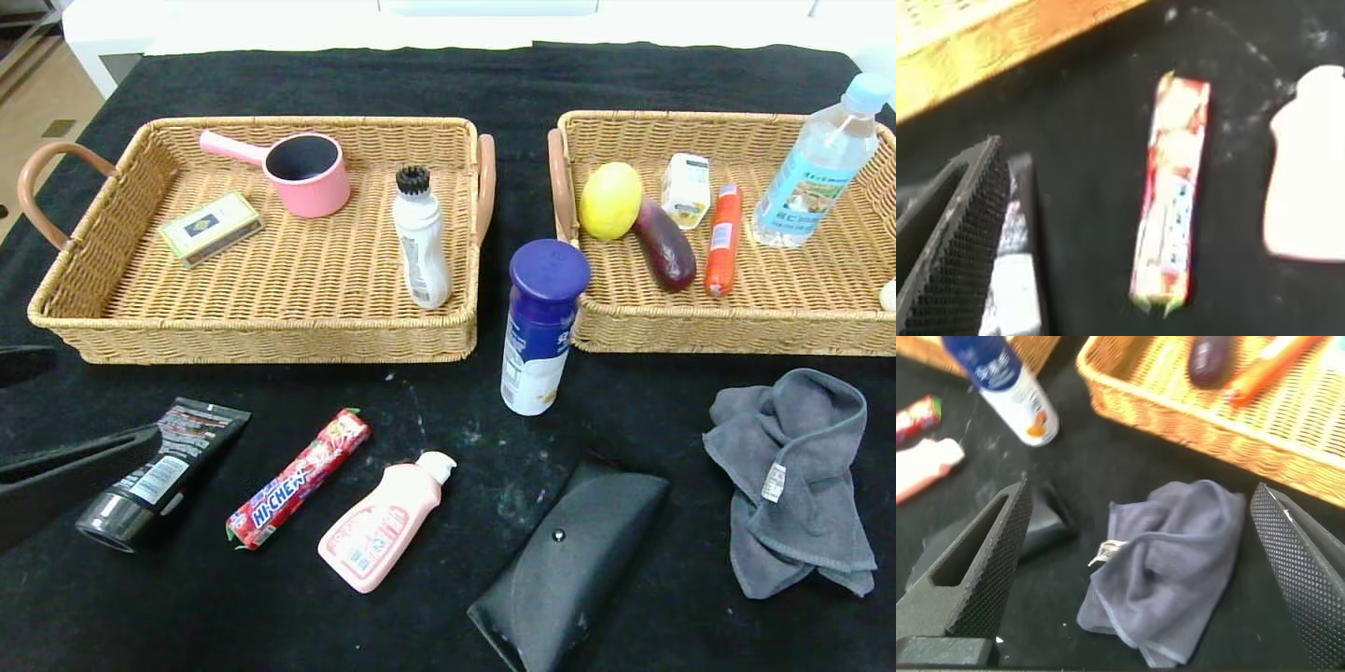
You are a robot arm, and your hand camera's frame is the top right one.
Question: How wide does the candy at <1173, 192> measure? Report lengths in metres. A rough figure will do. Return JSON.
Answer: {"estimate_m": 0.03}

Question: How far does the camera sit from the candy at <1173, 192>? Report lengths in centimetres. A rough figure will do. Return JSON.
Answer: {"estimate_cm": 30}

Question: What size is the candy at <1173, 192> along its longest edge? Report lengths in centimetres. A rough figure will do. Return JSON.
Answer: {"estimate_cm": 13}

